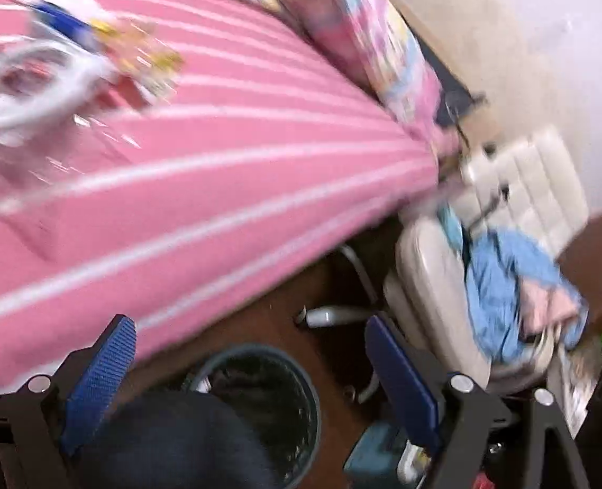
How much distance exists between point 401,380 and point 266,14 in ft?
2.842

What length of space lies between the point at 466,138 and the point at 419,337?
118.6cm

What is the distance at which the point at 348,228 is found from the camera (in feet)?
2.049

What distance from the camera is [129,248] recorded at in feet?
0.782

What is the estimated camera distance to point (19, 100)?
14.7 cm

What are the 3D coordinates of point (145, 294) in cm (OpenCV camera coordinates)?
(-13.1, 4.4, 25.3)

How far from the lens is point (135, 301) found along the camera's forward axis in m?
0.244

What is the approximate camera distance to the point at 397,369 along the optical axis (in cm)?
9.3

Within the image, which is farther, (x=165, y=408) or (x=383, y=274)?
(x=383, y=274)

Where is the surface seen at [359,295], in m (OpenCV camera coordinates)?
(0.231, 0.199, 1.251)

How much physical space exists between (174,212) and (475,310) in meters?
0.874

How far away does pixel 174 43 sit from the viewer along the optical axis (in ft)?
1.194

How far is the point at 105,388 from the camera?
8.0cm

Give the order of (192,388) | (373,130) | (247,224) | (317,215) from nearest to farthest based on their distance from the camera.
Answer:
(247,224), (192,388), (317,215), (373,130)

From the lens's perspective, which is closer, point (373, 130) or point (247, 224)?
point (247, 224)

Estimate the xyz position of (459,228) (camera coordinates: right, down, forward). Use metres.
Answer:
(0.481, -0.042, 0.902)

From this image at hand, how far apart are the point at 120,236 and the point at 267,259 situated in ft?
0.660

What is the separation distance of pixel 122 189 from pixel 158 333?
13.9cm

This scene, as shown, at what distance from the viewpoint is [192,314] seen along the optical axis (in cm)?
31.4

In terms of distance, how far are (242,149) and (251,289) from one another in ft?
0.560

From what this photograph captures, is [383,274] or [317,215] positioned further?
[383,274]

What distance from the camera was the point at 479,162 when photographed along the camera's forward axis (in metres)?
0.732

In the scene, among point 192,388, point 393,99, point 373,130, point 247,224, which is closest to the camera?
point 247,224
